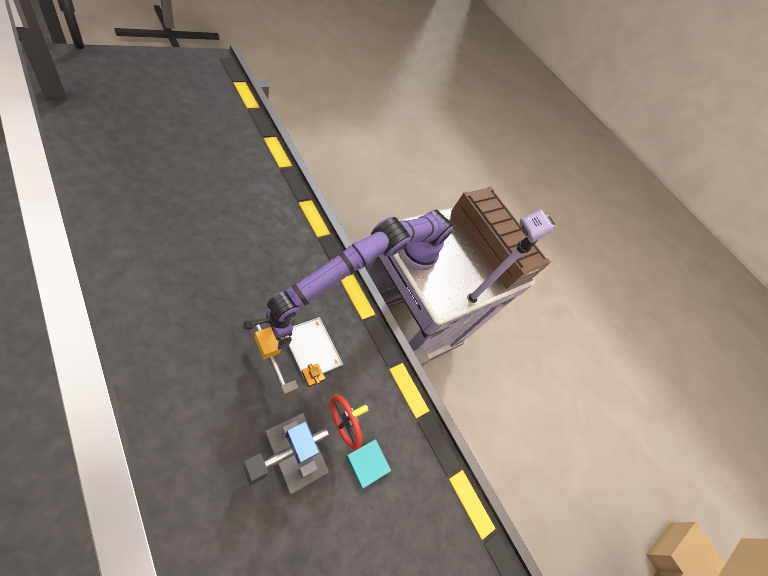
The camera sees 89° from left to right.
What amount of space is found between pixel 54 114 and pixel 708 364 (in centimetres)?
509.8

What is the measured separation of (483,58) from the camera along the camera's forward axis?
552.7 cm

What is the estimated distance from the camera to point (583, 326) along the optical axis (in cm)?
334.7

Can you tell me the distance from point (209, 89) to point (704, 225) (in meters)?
5.872

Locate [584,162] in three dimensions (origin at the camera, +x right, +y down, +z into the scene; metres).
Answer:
(2.521, -1.578, 4.878)

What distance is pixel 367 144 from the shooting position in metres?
3.699

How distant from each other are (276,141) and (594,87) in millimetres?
5511

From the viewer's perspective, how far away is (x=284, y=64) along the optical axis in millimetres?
3942

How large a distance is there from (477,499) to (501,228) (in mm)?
1213

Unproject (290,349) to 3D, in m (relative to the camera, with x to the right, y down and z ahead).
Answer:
(-0.368, 0.242, 1.527)

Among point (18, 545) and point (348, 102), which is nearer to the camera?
point (18, 545)

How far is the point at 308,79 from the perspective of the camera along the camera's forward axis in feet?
12.924

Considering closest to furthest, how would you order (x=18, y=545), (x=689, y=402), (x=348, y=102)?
(x=18, y=545), (x=689, y=402), (x=348, y=102)

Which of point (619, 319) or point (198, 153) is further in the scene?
point (619, 319)

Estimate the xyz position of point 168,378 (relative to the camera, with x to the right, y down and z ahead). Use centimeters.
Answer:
(-74.3, 31.2, 133.7)

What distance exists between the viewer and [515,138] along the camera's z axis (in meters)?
4.643

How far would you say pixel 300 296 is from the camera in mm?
1158

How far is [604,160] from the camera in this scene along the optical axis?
16.663ft

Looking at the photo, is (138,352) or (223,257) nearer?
(138,352)

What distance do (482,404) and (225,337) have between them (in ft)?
6.011

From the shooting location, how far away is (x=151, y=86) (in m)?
2.023

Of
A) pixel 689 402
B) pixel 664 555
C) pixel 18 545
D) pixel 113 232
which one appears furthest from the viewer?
pixel 689 402

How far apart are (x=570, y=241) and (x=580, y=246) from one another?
0.385ft
